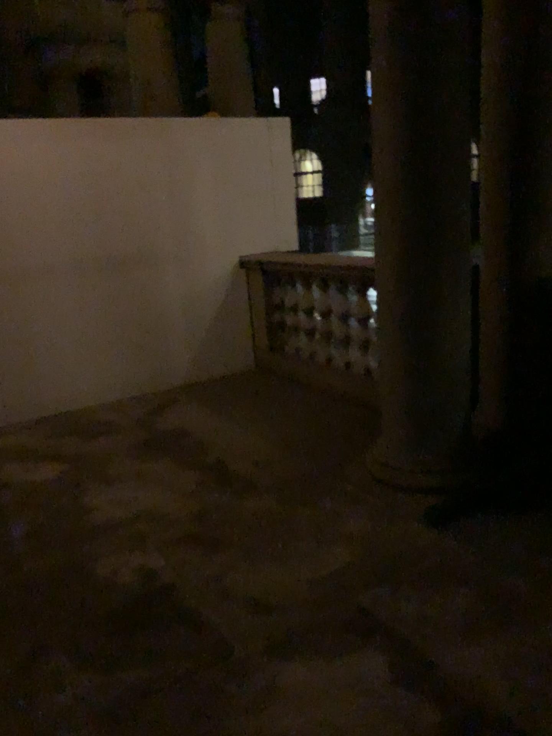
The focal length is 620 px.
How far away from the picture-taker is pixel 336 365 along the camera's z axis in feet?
15.1

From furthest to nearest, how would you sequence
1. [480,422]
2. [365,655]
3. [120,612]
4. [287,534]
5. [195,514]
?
[480,422] > [195,514] > [287,534] > [120,612] > [365,655]

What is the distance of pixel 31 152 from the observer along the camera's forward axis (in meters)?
4.34

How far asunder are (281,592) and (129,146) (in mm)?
3623

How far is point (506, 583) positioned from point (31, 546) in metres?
1.98

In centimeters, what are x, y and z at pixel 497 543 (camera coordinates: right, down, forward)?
(89, 73, 246)

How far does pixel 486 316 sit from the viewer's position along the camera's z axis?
2.97 m

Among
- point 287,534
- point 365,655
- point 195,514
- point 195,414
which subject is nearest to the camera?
point 365,655

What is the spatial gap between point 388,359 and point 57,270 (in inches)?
111

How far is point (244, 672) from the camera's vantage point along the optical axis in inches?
74.5

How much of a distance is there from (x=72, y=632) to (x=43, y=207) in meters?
3.20

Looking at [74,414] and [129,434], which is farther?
[74,414]

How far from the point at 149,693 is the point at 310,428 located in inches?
88.2

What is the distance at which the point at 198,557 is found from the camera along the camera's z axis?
2539 millimetres

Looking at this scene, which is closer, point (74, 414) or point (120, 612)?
point (120, 612)

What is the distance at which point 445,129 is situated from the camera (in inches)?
98.2

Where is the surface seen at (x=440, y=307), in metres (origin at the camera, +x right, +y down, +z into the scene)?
(0.71, -0.22, 2.64)

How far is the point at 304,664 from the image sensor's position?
6.26 ft

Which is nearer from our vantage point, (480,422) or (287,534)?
(287,534)

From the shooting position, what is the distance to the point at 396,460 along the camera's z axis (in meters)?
2.84

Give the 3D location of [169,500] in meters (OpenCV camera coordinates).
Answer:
(-0.53, 0.70, 3.09)

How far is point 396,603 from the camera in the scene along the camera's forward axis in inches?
84.5

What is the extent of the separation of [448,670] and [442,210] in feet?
5.62
